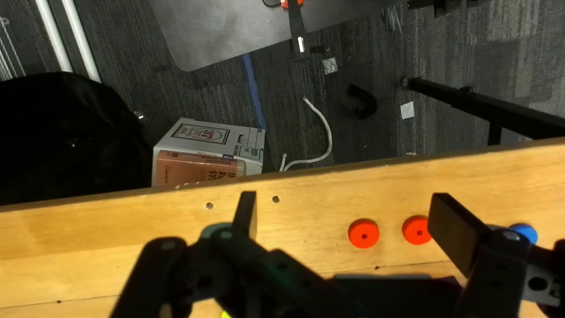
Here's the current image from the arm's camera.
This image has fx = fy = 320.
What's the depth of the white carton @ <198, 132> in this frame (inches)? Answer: 45.7 inches or so.
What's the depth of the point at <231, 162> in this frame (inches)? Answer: 39.7 inches or so.
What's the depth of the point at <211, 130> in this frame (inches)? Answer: 47.3 inches or so.
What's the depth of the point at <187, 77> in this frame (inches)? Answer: 48.6 inches or so.
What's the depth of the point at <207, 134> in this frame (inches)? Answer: 45.2 inches or so.
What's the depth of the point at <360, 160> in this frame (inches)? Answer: 54.0 inches or so.
